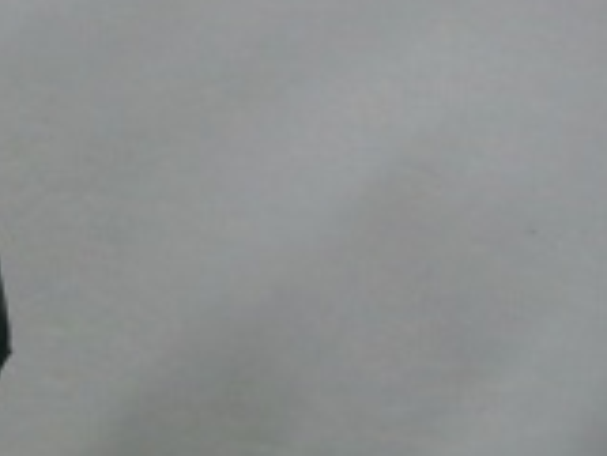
Give me the depth of the point at (303, 235). A rough figure will do.
Answer: Depth: 16 centimetres.
Depth reading at the point at (446, 156)? A rough figure will do.
Answer: Close to 17 centimetres.
The point at (420, 393) from the point at (303, 235), distance? A rough figure will do.
Answer: Around 4 centimetres.
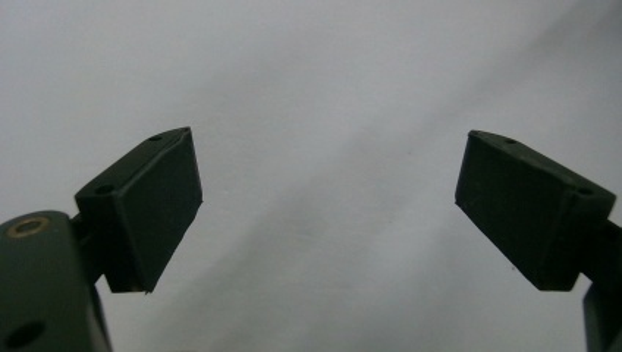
Give me the depth of the point at (125, 266). A rough figure will do.
Answer: Depth: 7 centimetres.
Depth reading at the point at (119, 81)? A rough figure will do.
Answer: Close to 17 centimetres.
The point at (254, 276) from the point at (223, 143), distance? A rough figure will do.
Answer: Around 7 centimetres.
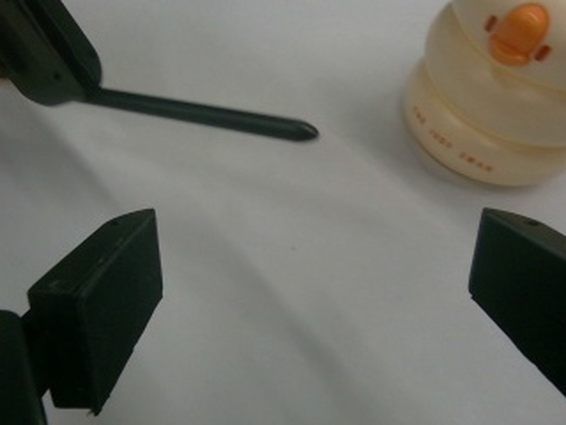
Give me the depth of the point at (234, 185). A rough figure will do.
Answer: Depth: 20 centimetres.
Depth reading at the point at (474, 307)? A rough figure will do.
Answer: Close to 18 centimetres.
The point at (464, 27) from the point at (209, 374), distance? A rough figure will do.
Answer: Around 18 centimetres.
